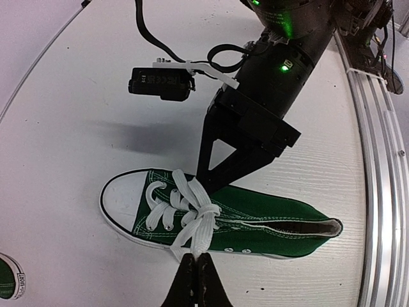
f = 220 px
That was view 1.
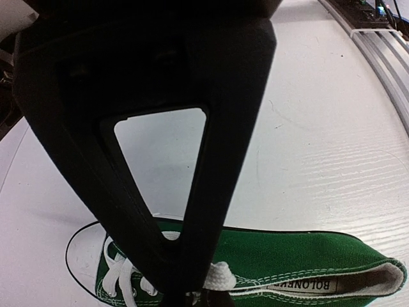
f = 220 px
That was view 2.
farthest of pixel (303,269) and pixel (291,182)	pixel (291,182)
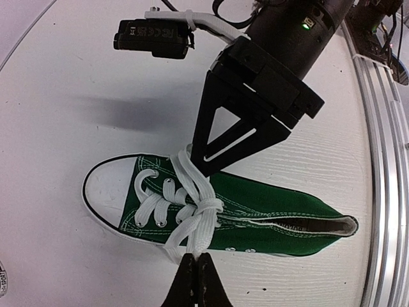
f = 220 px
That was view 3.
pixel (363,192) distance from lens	22 centimeters
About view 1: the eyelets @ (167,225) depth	20 centimeters
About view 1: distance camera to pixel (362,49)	34 centimeters
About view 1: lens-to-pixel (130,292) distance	21 centimeters
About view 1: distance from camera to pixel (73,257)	23 centimeters
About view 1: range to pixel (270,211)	20 centimeters
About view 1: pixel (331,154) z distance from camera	27 centimeters
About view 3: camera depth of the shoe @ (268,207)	18 centimeters
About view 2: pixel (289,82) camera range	24 centimeters
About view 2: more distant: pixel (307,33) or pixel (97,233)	pixel (307,33)
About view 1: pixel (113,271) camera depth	22 centimeters
